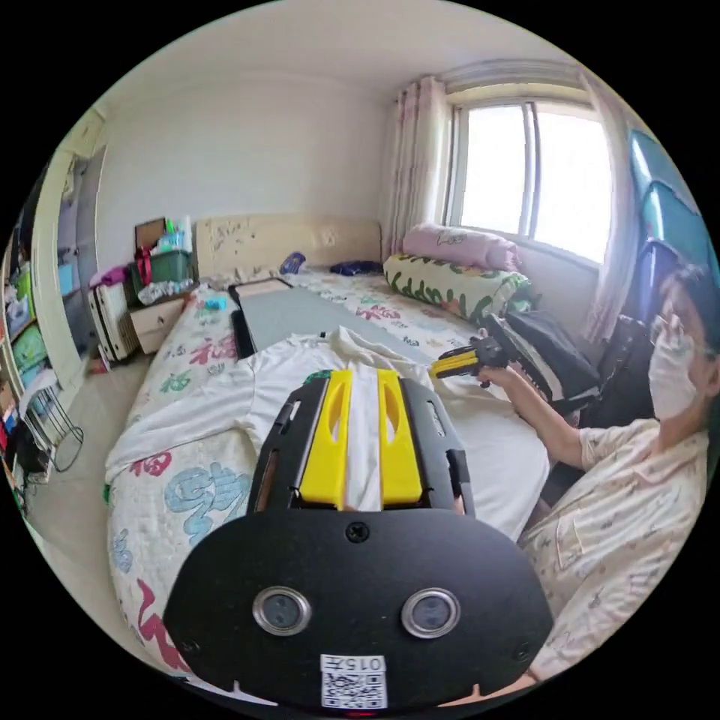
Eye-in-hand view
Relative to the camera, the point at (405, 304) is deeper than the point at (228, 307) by 0.29 m.
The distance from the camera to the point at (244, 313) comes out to 1.19 m.
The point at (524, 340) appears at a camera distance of 0.77 m.
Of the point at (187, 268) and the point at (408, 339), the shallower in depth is the point at (408, 339).
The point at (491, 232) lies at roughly 1.82 m from the camera.
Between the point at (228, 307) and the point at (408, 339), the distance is 1.29 m.
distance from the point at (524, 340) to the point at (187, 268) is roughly 3.20 m
